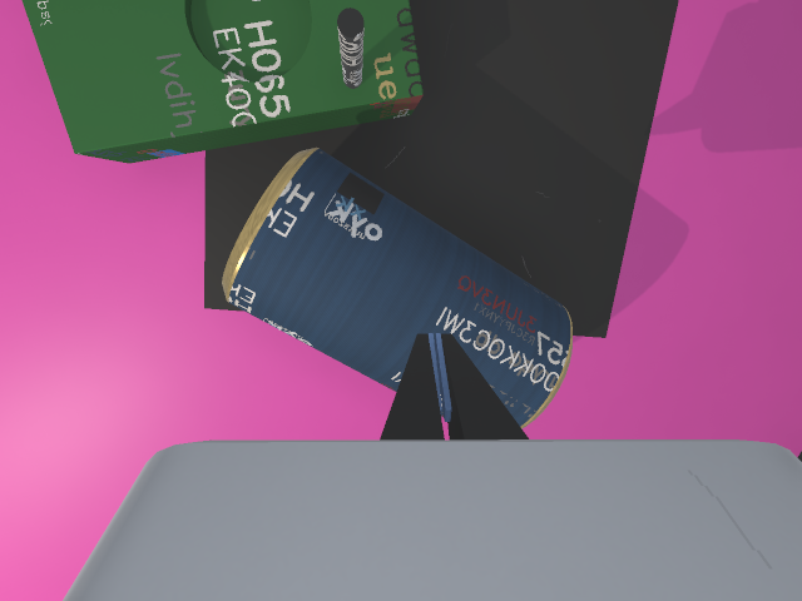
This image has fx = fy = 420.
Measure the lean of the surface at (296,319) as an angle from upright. 52 deg.
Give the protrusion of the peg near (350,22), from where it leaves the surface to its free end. 1.8 inches.
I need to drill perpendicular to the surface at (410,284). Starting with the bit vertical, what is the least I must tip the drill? 17 deg.
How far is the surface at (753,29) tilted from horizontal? 0 deg.
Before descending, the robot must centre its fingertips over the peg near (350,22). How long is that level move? 3.2 inches.
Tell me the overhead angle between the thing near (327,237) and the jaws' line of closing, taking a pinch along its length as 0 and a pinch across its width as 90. 32 deg.
